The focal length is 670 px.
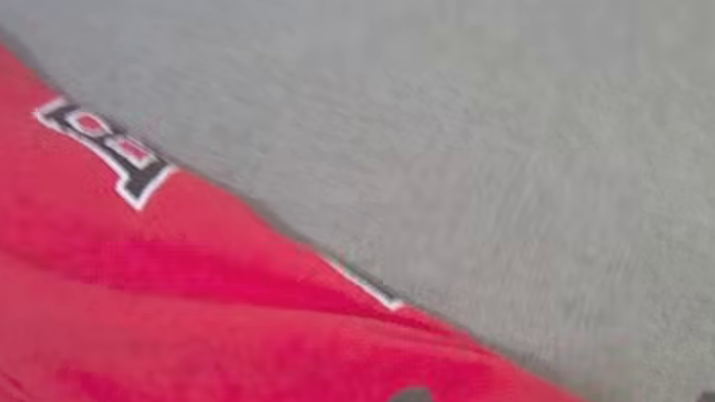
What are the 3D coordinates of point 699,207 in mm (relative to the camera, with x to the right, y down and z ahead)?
(118, 0, 218)

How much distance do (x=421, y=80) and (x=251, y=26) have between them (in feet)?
0.254

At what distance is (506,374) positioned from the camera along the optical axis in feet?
0.555

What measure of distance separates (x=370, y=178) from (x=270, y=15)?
0.094 metres

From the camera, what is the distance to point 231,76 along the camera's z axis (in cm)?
29.3

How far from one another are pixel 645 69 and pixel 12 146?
223mm

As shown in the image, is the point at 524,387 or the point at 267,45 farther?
the point at 267,45

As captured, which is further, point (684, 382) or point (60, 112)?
point (60, 112)

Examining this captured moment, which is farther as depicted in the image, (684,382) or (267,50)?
(267,50)

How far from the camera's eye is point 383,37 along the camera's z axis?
0.288 metres

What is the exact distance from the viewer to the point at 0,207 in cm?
24.7

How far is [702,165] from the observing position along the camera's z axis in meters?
0.226

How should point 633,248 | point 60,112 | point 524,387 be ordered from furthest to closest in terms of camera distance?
point 60,112
point 633,248
point 524,387

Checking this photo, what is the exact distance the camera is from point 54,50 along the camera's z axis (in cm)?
32.2

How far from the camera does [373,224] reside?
244 millimetres

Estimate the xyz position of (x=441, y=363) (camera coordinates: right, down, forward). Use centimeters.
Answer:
(2.1, 4.3, 17.6)

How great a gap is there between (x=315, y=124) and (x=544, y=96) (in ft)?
0.287

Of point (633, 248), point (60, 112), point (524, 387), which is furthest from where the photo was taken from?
point (60, 112)

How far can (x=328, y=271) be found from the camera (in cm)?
21.7

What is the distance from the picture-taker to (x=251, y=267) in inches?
8.70

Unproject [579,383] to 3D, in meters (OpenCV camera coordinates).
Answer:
(0.068, 0.058, 0.198)

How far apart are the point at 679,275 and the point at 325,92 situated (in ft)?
0.498

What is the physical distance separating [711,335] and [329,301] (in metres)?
0.123
